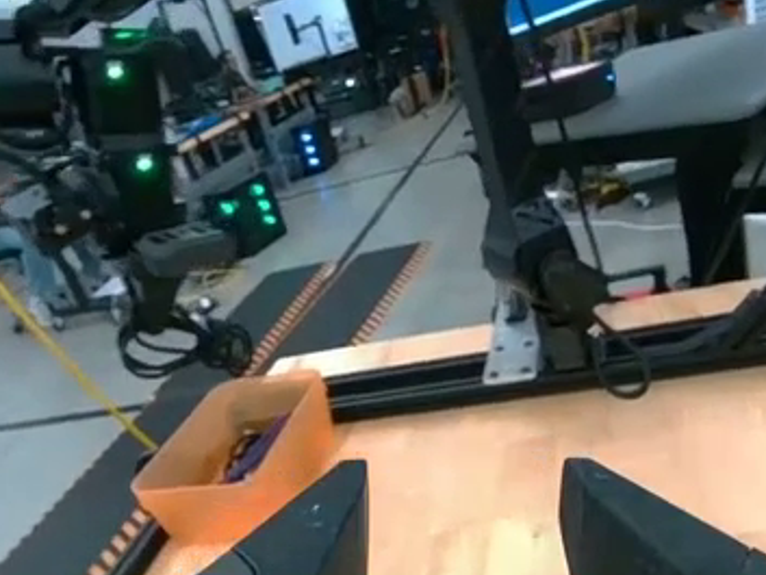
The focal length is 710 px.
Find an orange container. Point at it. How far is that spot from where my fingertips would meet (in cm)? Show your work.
Where the fingertips would meet: at (461, 502), depth ≈ 11.0 cm
Orange container: at (205, 510), depth ≈ 58.3 cm
Ahead = object depth - fingertip depth = 58.3 - 11.0 = 47.3 cm
Right of the fingertips ≈ -16.9 cm
Down from the fingertips ≈ 9.0 cm
Straight-line distance = √(ahead² + right² + down²) = √(47.3² + (-16.9)² + 9.0²) = 51.0 cm
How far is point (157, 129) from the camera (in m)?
0.48
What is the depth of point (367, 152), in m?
6.25
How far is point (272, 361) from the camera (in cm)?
309.9
